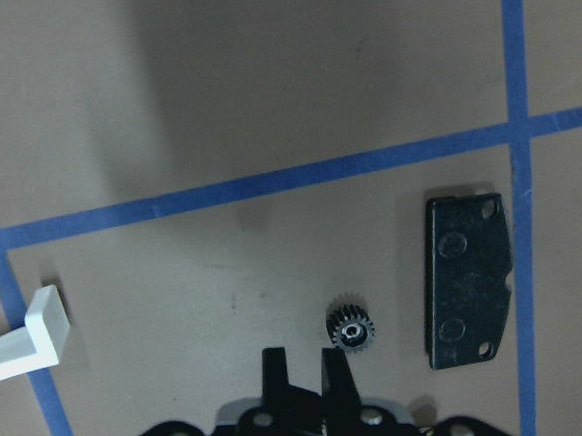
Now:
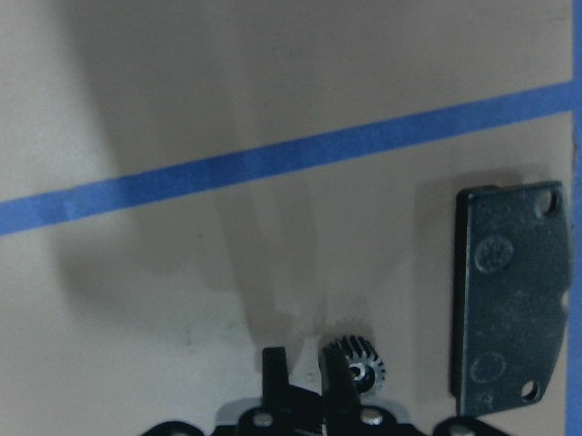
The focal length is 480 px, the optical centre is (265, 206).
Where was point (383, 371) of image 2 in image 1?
[373, 329]
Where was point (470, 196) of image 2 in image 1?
[434, 203]
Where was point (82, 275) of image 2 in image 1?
[162, 257]
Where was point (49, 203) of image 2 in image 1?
[143, 206]
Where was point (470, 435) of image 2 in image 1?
on the gripper
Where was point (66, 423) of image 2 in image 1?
[145, 364]
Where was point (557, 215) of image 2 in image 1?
[499, 218]
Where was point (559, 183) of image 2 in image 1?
[499, 195]
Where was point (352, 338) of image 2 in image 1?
[351, 306]
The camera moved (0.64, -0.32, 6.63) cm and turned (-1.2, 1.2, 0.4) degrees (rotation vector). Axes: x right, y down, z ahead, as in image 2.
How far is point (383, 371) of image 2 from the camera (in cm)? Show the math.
Same point in image 1: (373, 329)
Lens distortion: small
Without the rotation = (373, 329) rotated by (1.2, -1.2, -0.4) degrees = (363, 317)
Shift in y = 317 − 371 = -54 px
Pixels from centre = 317 − 206 = 111 px
Depth = (focal length × move down − pixels from centre × move ahead) / shift = (480 × (-0.32) − 111 × 6.63) / (-54) = (-153.6 − 735.93) / (-54) = -889.53 / (-54) = 16.5 cm
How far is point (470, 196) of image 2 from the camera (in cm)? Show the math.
Same point in image 1: (434, 203)
Lens distortion: small
Without the rotation = (434, 203) rotated by (1.2, -1.2, -0.4) degrees = (423, 192)
Shift in x = 423 − 470 = -47 px
Pixels from centre = 423 − 265 = 158 px
Depth = (focal length × move right − pixels from centre × move ahead) / shift = (480 × 0.64 − 158 × 6.63) / (-47) = (307.2 − 1047.54) / (-47) = -740.34 / (-47) = 15.8 cm
